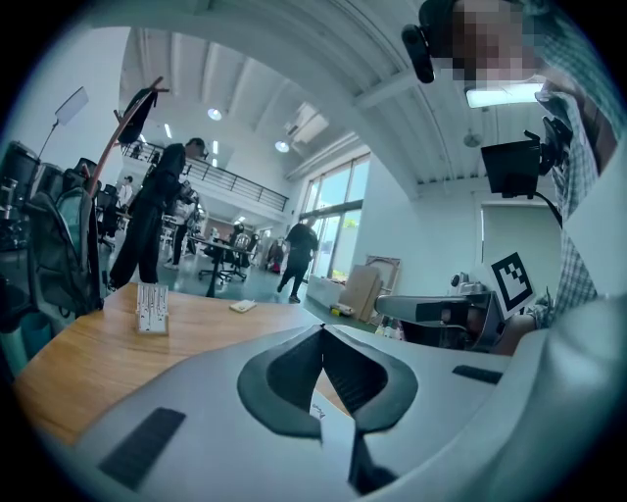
I wonder if the surface at (342,160) is further away from the camera than the surface at (257,215). Nope.
Which would the camera see as farther away: the surface at (432,179) or the surface at (342,255)? Use a full sentence. Comparing the surface at (342,255) and the surface at (432,179), the more distant object is the surface at (342,255).
What's the as-the-crow-flies distance from the surface at (388,204) to the surface at (342,160)? Use a full sentence. The vector from the surface at (388,204) to the surface at (342,160) has a length of 2.60 m.
What is the Euclidean distance between the surface at (342,255) and the surface at (257,215)? Use a full sentence. As the crow flies, the surface at (342,255) to the surface at (257,215) is 4.02 m.
So how far away from us is the surface at (196,168) in this picture? Use a full sentence. The range from the camera to the surface at (196,168) is 4.02 m.
Give the 3D distance separating the surface at (310,167) and the surface at (432,179). Use a full sentence. Measured point to point, the surface at (310,167) and the surface at (432,179) are 4.30 m apart.
Which has the larger depth value, the surface at (310,167) or the surface at (388,204)? Use a full sentence. In terms of distance to the camera, between the surface at (310,167) and the surface at (388,204) the larger belongs to the surface at (310,167).
